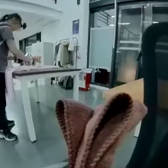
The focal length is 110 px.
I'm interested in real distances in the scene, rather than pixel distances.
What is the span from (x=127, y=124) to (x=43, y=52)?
4.318 m

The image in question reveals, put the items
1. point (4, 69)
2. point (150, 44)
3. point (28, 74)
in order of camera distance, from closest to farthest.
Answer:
point (150, 44)
point (28, 74)
point (4, 69)

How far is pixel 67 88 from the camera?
3.283m

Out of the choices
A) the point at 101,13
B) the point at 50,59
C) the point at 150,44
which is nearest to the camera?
the point at 150,44

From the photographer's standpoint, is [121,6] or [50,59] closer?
[121,6]

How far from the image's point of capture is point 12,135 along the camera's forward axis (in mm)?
1122

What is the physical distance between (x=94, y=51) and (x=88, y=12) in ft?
3.977

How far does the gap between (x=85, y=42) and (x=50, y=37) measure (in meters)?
1.627

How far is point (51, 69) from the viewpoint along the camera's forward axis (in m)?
1.208

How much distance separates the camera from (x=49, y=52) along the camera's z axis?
4099mm

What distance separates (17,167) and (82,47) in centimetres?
320.7

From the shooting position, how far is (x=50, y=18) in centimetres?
373.3

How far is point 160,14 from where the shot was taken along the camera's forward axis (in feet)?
7.299

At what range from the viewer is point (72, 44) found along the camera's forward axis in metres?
3.312

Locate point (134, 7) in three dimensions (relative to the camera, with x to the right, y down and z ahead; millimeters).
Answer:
(1229, -1937, 2587)

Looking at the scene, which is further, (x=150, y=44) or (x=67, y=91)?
(x=67, y=91)

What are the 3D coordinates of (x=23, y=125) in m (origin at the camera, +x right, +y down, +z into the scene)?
(-0.842, 0.545, 1.409)

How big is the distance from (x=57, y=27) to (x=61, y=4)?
2.650 ft

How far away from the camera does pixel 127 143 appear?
44.31 inches

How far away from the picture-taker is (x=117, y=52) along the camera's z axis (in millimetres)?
3075

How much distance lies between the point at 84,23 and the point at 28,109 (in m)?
3.086

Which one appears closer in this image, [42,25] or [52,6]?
[52,6]

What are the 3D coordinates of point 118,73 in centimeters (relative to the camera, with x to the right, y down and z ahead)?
(94.5, -29.7, 311.9)
